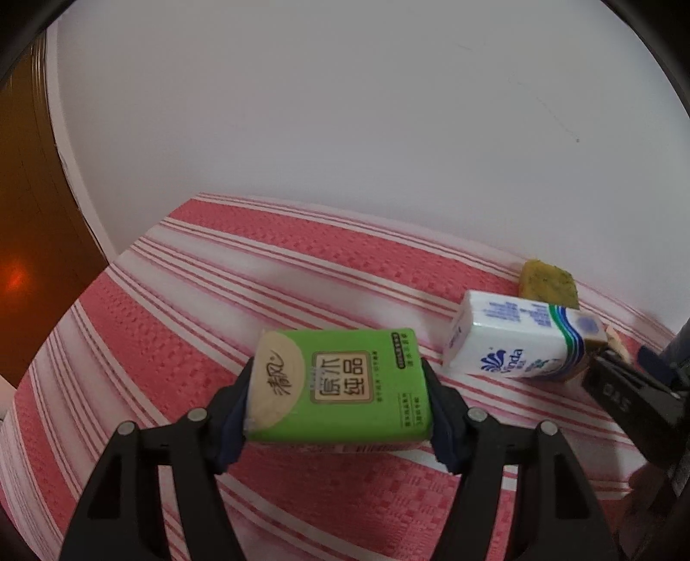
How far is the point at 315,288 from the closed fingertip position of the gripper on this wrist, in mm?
67

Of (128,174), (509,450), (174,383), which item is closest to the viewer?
(509,450)

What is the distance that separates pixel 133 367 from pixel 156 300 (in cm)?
6.2

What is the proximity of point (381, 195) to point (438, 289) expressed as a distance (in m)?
0.123

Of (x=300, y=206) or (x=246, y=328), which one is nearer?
(x=246, y=328)

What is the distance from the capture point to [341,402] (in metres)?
0.085

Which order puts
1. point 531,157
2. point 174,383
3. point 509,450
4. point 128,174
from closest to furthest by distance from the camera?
1. point 509,450
2. point 174,383
3. point 531,157
4. point 128,174

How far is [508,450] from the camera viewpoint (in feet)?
0.194

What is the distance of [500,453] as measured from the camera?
0.179 feet

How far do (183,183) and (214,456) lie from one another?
17.66 inches

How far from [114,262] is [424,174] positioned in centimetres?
34.4

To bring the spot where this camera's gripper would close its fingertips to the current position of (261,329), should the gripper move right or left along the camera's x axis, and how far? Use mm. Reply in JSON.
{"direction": "left", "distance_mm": 48}

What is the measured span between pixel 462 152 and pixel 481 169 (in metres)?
0.022

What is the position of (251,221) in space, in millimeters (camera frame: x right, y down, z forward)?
(-88, -72, 249)

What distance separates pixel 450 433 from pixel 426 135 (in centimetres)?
22.2

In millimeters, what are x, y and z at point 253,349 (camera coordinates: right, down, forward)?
(-50, 33, 149)

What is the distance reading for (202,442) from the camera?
0.209 feet

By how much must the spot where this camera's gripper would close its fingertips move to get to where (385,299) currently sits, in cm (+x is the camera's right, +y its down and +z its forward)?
(3.1, -3.1, 4.3)

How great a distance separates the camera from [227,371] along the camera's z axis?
0.456 feet

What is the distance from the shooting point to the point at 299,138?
0.244 m

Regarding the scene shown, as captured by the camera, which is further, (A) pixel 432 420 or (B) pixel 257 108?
(B) pixel 257 108

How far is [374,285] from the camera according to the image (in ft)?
0.601

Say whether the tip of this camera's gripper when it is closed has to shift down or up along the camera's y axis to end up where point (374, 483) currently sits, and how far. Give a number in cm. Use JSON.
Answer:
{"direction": "down", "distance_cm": 5.2}

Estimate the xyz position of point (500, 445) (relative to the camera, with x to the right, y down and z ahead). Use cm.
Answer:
(4.7, 4.4, 5.8)

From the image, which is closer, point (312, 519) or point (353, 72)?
point (312, 519)

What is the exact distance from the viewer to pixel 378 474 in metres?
0.102

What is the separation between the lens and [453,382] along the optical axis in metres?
0.132
